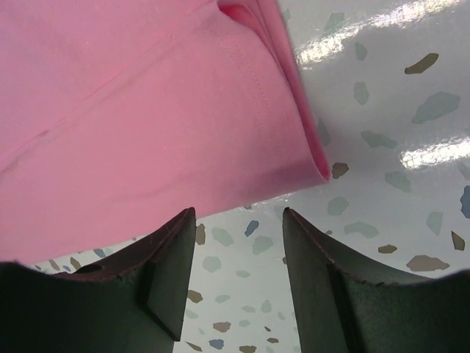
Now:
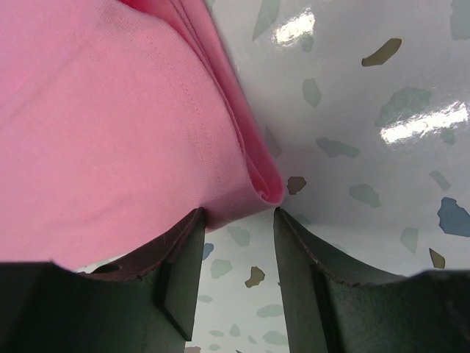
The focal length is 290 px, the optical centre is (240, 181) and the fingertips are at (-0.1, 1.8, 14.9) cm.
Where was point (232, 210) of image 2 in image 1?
[289, 184]
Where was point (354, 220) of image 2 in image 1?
[387, 202]
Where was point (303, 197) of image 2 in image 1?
[344, 181]
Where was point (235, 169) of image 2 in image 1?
[297, 148]
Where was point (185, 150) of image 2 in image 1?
[249, 134]
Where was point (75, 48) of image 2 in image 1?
[169, 47]
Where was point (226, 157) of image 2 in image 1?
[289, 139]
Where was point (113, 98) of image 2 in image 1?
[193, 89]
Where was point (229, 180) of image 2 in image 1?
[290, 157]
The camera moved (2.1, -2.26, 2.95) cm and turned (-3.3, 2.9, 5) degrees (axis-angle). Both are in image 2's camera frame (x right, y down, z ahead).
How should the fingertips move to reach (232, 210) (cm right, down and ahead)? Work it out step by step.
Same point in image 1: (289, 184)
Lens distortion: small
Without the rotation = (289, 184) rotated by (3.3, -2.9, -5) degrees = (273, 164)
Parallax in y = 164 − 210 = -46 px
Pixels from centre = 164 − 181 = -17 px
Depth = (focal length × move down − pixels from centre × move ahead) ÷ parallax = (290 × (-2.26) − (-17) × 2.95) ÷ (-46) = (-655.4 − (-50.15)) ÷ (-46) = -605.25 ÷ (-46) = 13.2 cm
Right of the camera = (x − centre x) × depth ÷ focal length = (232 − 240) × 13.2 ÷ 290 = -0.4 cm
Down from the camera = (y − centre y) × depth ÷ focal length = (210 − 181) × 13.2 ÷ 290 = 1.3 cm
Offset = (right, down, depth) − fingertips = (-0.4, 1.3, 13.2) − (-0.1, 1.8, 14.9) = (-0.3, -0.5, -1.7) cm
Would the fingertips close on that exact spot? maybe
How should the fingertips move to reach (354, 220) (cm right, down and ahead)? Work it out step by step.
Same point in image 1: (387, 202)
Lens distortion: small
Without the rotation = (387, 202) rotated by (3.3, -2.9, -5) degrees = (369, 173)
Parallax in y = 173 − 220 = -47 px
Pixels from centre = 173 − 181 = -8 px
Depth = (focal length × move down − pixels from centre × move ahead) ÷ parallax = (290 × (-2.26) − (-8) × 2.95) ÷ (-47) = (-655.4 − (-23.6)) ÷ (-47) = -631.8 ÷ (-47) = 13.4 cm
Right of the camera = (x − centre x) × depth ÷ focal length = (354 − 240) × 13.4 ÷ 290 = 5.3 cm
Down from the camera = (y − centre y) × depth ÷ focal length = (220 − 181) × 13.4 ÷ 290 = 1.8 cm
Offset = (right, down, depth) − fingertips = (5.3, 1.8, 13.4) − (-0.1, 1.8, 14.9) = (5.4, 0.0, -1.5) cm
Would the fingertips close on that exact spot? no
